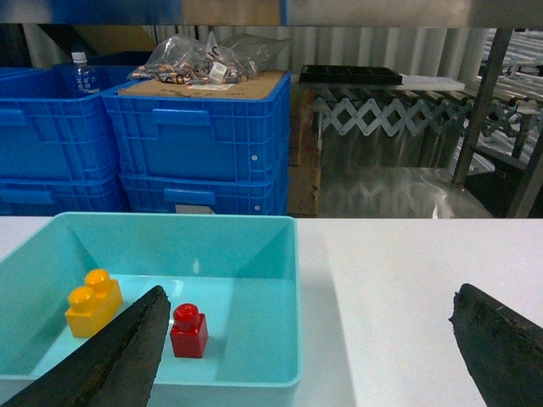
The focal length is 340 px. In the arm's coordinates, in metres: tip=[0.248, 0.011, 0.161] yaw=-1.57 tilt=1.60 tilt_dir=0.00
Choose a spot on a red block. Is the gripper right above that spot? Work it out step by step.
Red block: pixel (188, 331)
Going straight down, the gripper lands: below the image
Offset right in the image ≈ -0.099 m
Offset up in the image ≈ 0.171 m
Image right, in the arm's axes = (cos(yaw), sin(yaw)) = (cos(-1.57), sin(-1.57)) = (0.001, -1.000)
Image up, in the arm's axes = (-sin(yaw), cos(yaw)) = (1.000, 0.001)
Move = offset right * image right + offset up * image up = -0.099 * (0.001, -1.000) + 0.171 * (1.000, 0.001) = (0.171, 0.099) m
Target = tip + move = (0.248, 0.011) + (0.171, 0.099) = (0.419, 0.110) m
Distance to move = sqrt(0.171^2 + 0.099^2) = 0.198 m
Lined up (within 0.02 m)? 0.198 >= 0.02, so no
